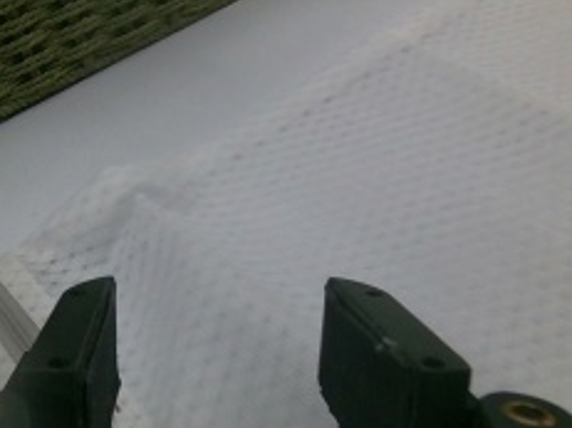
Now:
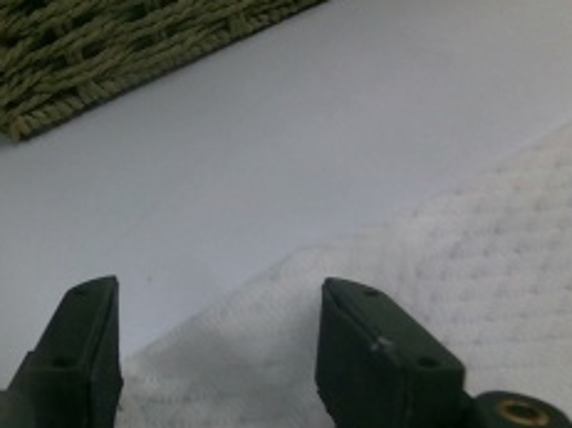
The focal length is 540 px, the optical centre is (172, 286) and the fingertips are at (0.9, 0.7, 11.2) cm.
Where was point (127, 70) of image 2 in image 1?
[16, 97]
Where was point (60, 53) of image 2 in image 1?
out of view
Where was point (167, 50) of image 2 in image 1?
[44, 82]
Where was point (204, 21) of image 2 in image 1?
[65, 62]
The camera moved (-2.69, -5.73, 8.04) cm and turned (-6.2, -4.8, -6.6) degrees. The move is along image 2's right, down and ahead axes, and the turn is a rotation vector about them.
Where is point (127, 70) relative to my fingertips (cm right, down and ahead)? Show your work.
Match in image 1: (16, 97)
Lens distortion: small
Corrected for the turn = (16, 97) rotated by (6.2, 4.8, 6.6) degrees = (84, 18)
Parallax in y = 18 − 70 = -52 px
Pixels from centre = 18 − 286 = -268 px
Depth = (focal length × move down − pixels from centre × move ahead) ÷ parallax = (540 × (-5.73) − (-268) × 8.04) ÷ (-52) = (-3094.2 − (-2154.72)) ÷ (-52) = -939.48 ÷ (-52) = 18.1 cm
Right of the camera = (x − centre x) × depth ÷ focal length = (127 − 172) × 18.1 ÷ 540 = -1.5 cm
Down from the camera = (y − centre y) × depth ÷ focal length = (70 − 286) × 18.1 ÷ 540 = -7.2 cm
Offset = (right, down, depth) − fingertips = (-1.5, -7.2, 18.1) − (0.9, 0.7, 11.2) = (-2.4, -7.9, 6.9) cm
If I closed now, would that point be between the fingertips? no
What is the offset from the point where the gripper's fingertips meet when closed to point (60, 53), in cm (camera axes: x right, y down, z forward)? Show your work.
Match in image 1: out of view, so can't triangulate
Depth by eye ≈ 16.5 cm
Right of the camera = (x − centre x) × depth ÷ focal length = (60 − 172) × 16.5 ÷ 540 = -3.4 cm
Down from the camera = (y − centre y) × depth ÷ focal length = (53 − 286) × 16.5 ÷ 540 = -7.1 cm
Offset = (right, down, depth) − fingertips = (-3.4, -7.1, 16.5) − (0.9, 0.7, 11.2) = (-4.3, -7.8, 5.3) cm
If I closed now, would that point be between the fingertips? no
